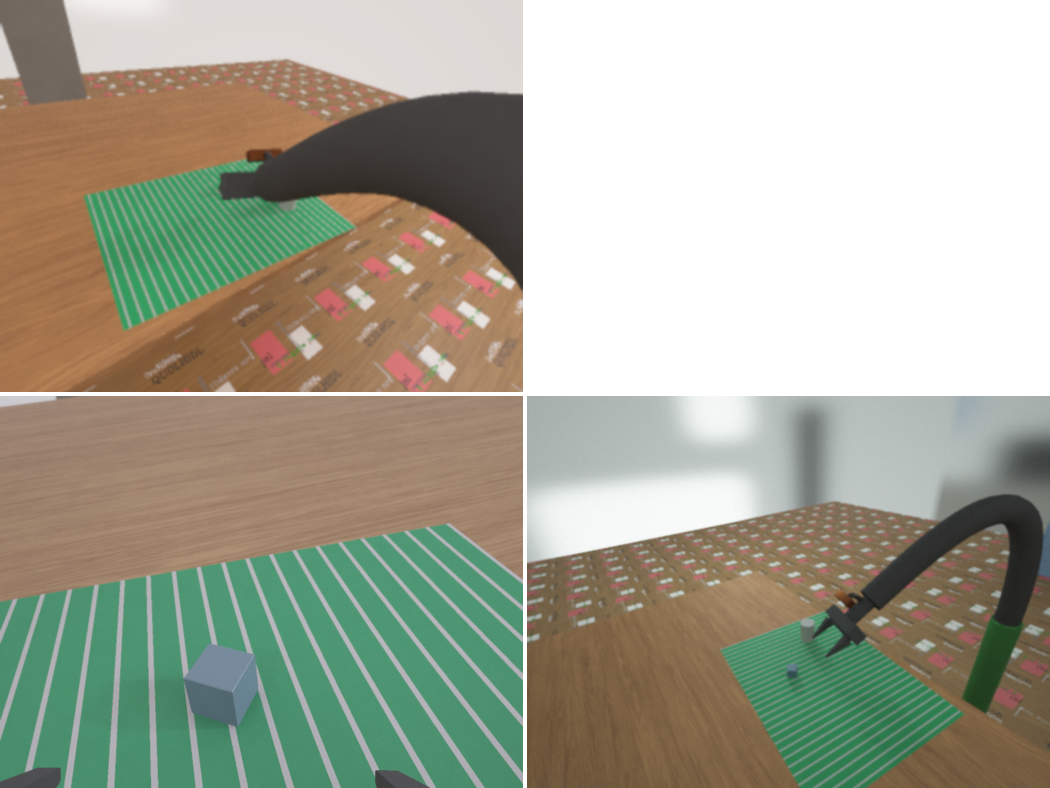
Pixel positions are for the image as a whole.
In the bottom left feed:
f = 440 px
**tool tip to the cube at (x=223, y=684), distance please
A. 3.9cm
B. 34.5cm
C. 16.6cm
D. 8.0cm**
D

